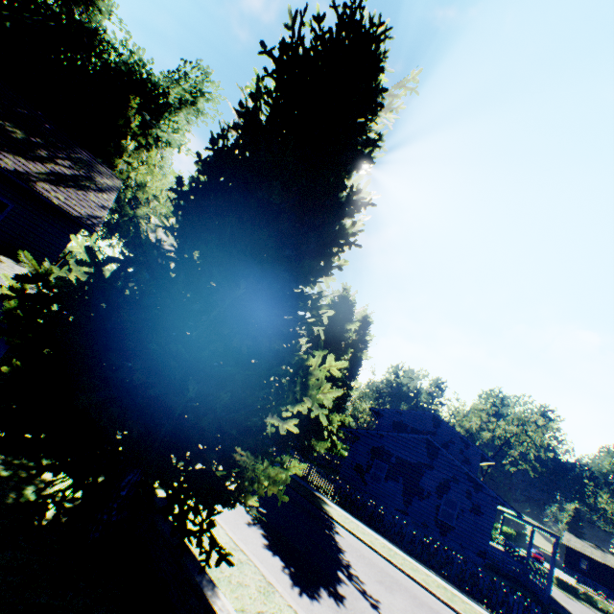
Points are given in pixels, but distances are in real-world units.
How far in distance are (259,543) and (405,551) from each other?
11141mm

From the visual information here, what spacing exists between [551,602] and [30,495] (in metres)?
33.4

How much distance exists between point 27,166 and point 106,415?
1363 centimetres

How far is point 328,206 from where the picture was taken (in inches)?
269

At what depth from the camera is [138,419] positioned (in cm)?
491

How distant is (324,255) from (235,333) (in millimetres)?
2845

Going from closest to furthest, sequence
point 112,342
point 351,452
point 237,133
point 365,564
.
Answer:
point 112,342 → point 237,133 → point 365,564 → point 351,452

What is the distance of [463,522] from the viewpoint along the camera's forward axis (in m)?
20.3

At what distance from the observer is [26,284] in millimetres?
5152

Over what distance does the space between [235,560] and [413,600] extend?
763 centimetres

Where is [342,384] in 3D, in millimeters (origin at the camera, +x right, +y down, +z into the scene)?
(5892, 12649, 50281)

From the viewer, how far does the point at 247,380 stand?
6359 millimetres

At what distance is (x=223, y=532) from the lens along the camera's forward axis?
870 cm

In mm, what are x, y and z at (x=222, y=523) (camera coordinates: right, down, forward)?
(-2554, 6507, 9234)

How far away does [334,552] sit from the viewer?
11633 millimetres

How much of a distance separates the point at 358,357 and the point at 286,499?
47482mm

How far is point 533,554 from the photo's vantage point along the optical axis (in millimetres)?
47688

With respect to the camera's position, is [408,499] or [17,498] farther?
[408,499]

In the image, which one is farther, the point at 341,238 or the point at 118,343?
the point at 341,238

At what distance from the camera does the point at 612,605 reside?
3922cm

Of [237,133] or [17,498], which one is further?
[237,133]

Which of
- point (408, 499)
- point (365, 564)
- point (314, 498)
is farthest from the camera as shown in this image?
point (408, 499)

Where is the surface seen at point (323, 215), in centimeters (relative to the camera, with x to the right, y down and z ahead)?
(43, -234, 783)
